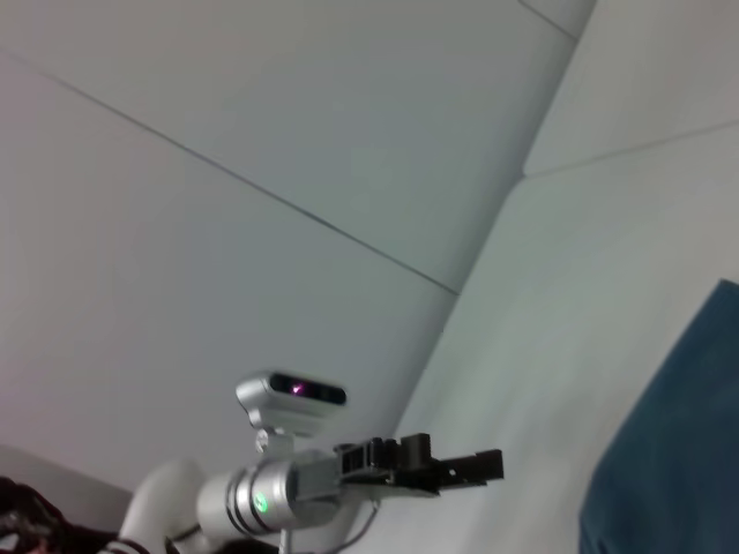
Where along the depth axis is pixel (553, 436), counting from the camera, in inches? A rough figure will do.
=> approx. 24 in
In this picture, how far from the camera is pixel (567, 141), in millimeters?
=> approx. 835 mm
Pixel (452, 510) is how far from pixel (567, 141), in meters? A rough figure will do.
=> approx. 0.44 m
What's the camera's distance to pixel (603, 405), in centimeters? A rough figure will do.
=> approx. 56 cm
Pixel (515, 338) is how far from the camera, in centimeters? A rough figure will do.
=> approx. 73 cm
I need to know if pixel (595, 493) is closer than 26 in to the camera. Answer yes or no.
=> yes
